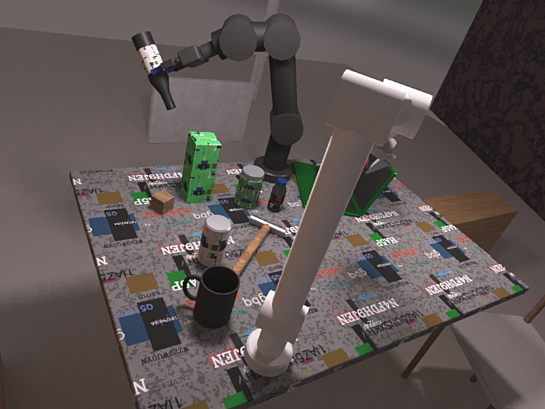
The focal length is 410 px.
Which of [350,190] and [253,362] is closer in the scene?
[350,190]

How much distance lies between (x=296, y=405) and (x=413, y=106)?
1.448 m

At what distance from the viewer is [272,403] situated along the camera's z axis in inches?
66.25

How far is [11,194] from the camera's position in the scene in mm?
2295

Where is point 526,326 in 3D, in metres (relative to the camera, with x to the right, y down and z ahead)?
(1.087, 0.524, 1.763)

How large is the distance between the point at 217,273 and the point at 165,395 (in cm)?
26.0

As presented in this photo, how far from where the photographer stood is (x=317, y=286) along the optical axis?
3.510 ft

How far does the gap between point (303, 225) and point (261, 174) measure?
59.8 cm

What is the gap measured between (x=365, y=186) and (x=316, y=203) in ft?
2.832

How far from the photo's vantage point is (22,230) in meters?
2.104

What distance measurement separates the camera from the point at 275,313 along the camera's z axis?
75.3 cm

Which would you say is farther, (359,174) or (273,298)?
(273,298)

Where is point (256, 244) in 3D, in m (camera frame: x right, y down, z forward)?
(-0.043, 0.107, 1.109)

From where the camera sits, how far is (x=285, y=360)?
0.821 m

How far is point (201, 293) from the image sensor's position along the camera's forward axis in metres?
0.842

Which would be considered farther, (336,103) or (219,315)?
(219,315)

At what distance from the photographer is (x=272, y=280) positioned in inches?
41.17
